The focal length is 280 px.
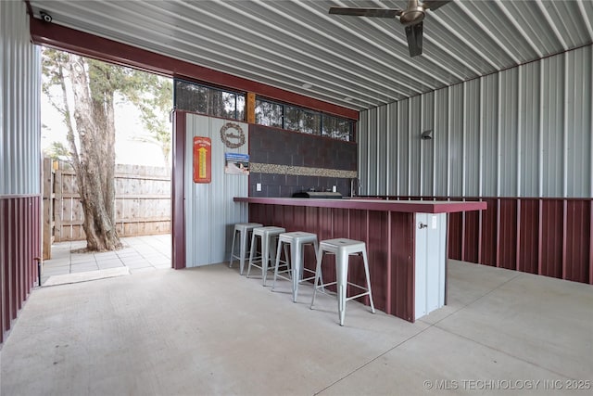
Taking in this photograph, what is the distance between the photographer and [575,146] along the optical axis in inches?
157

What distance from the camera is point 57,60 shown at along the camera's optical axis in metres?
5.55

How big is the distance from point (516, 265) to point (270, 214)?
4.17m

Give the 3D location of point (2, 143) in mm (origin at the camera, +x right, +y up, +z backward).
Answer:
(-2546, 473, -2385)

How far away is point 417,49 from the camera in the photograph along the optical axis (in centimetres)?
295

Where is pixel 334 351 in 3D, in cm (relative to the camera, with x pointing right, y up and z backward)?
(30, -120, -215)

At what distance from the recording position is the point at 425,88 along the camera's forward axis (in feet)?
18.2

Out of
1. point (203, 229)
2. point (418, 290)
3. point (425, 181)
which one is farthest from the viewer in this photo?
point (425, 181)

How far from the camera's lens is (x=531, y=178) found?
14.4ft

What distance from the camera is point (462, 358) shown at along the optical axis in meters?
2.06

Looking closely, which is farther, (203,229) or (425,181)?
(425,181)

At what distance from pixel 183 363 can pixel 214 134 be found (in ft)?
12.3

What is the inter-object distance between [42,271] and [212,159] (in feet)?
10.2

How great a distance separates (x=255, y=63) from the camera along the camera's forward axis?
4.58 metres

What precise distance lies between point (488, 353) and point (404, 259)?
0.95m

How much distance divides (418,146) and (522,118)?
1803 millimetres

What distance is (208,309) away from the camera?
2953 mm

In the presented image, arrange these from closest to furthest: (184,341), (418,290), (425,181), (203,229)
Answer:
(184,341), (418,290), (203,229), (425,181)

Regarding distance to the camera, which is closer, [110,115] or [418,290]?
[418,290]

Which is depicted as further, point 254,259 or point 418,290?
point 254,259

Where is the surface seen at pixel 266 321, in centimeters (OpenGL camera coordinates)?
(-29, -120, -268)

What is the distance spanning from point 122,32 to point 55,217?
509cm

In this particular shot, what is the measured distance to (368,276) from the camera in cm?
280
